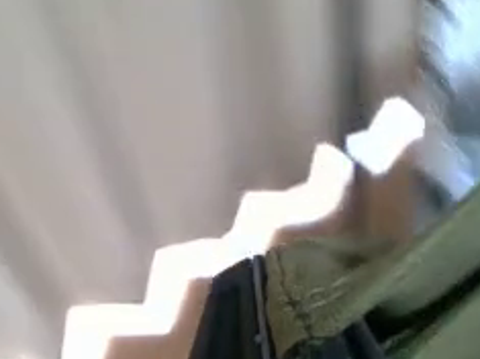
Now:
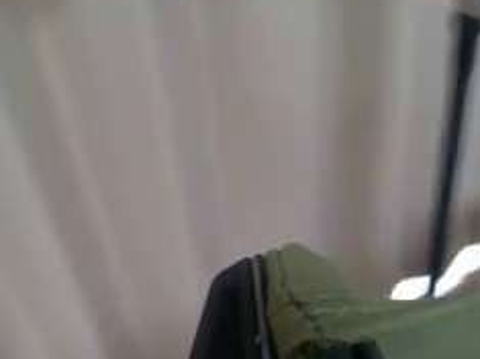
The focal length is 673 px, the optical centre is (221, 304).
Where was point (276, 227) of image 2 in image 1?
[169, 91]
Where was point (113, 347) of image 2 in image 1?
[3, 254]
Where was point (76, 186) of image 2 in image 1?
out of view
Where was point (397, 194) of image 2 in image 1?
[305, 41]
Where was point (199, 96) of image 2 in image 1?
out of view
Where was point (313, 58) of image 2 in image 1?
out of view
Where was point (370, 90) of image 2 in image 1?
out of view
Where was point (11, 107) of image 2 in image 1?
out of view
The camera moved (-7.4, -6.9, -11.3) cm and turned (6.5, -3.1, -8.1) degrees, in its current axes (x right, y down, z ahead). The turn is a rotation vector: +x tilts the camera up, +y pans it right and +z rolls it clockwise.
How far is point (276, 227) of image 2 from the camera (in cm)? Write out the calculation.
In image 1: (169, 91)
Lens distortion: small
Corrected for the turn = (169, 91) rotated by (-6.5, 3.1, 8.1) degrees = (231, 170)
Disparity in y = 170 - 227 = -57 px
Pixels from centre = 170 - 304 = -134 px
Depth = (focal length × move down - pixels from centre × move ahead) / disparity = (673 × (-6.9) - (-134) × (-11.3)) / (-57) = (-4643.7 - 1514.2) / (-57) = -6157.9 / (-57) = 108.0 cm
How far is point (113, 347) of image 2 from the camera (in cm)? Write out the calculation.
In image 1: (3, 254)
Lens distortion: small
Corrected for the turn = (3, 254) rotated by (-6.5, 3.1, 8.1) degrees = (47, 303)
Disparity in x = 47 - 113 = -66 px
Pixels from centre = 47 - 221 = -174 px
Depth = (focal length × move right - pixels from centre × move ahead) / disparity = (673 × (-7.4) - (-174) × (-11.3)) / (-66) = (-4980.2 - 1966.2) / (-66) = -6946.4 / (-66) = 105.2 cm
